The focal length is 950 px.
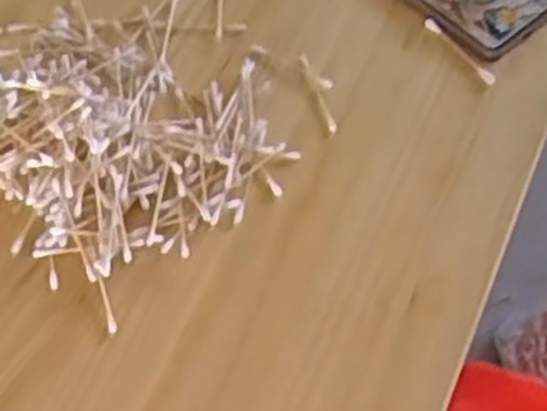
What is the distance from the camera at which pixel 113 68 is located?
0.673 m

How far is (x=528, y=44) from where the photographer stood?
678 mm

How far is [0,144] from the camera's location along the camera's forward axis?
63.1 centimetres

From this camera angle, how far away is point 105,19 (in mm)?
708

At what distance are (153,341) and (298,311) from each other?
0.090 metres

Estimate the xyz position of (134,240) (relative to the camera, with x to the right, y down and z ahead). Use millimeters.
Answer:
(-88, 22, 602)

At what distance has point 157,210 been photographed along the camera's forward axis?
2.023 feet

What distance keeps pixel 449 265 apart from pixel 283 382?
0.130m

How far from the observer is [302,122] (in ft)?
2.141

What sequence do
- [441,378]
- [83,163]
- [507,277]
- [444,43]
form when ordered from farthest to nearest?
[507,277]
[444,43]
[83,163]
[441,378]

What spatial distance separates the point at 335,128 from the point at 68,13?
22.3cm

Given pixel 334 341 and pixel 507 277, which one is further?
pixel 507 277

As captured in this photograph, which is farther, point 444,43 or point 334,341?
point 444,43

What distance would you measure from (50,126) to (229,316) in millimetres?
174

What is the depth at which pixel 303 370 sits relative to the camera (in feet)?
1.852

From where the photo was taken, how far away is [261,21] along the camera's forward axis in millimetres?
705

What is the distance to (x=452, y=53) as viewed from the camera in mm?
683

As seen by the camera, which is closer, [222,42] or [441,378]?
[441,378]

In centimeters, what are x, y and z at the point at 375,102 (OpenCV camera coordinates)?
(7.2, -7.2, 66.4)

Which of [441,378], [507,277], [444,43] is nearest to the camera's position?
[441,378]

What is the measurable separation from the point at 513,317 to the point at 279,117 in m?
0.522

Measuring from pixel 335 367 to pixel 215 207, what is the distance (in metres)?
0.131

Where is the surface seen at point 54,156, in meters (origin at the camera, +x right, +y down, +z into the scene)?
(-0.139, -0.031, 0.607)
